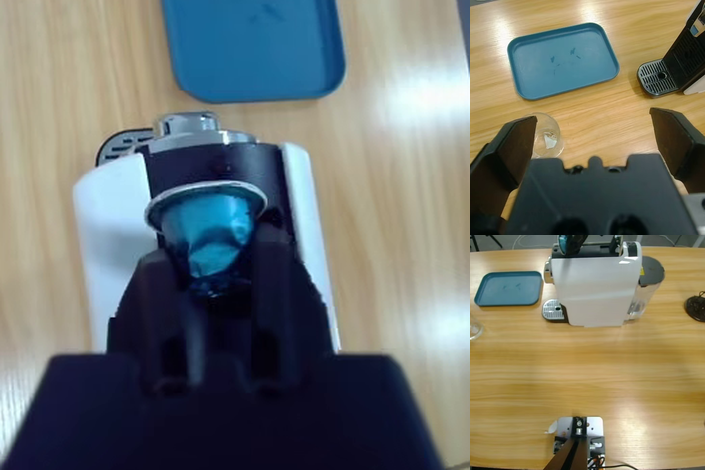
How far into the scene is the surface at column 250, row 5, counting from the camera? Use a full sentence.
From where the picture was taken, the surface at column 250, row 5 is about 15.4 inches away.
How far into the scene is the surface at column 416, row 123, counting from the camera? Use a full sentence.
From where the picture was taken, the surface at column 416, row 123 is about 17.3 inches away.
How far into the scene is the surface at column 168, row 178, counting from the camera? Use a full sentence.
From where the picture was taken, the surface at column 168, row 178 is about 5.3 inches away.
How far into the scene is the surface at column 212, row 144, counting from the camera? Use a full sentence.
From where the picture was taken, the surface at column 212, row 144 is about 5.6 inches away.
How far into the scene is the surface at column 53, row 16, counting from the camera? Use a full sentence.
From where the picture was taken, the surface at column 53, row 16 is about 13.3 inches away.
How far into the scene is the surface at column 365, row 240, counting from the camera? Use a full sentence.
From where the picture was taken, the surface at column 365, row 240 is about 16.0 inches away.
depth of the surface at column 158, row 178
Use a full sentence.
From the viewpoint of this photo, the surface at column 158, row 178 is 5.3 inches away.
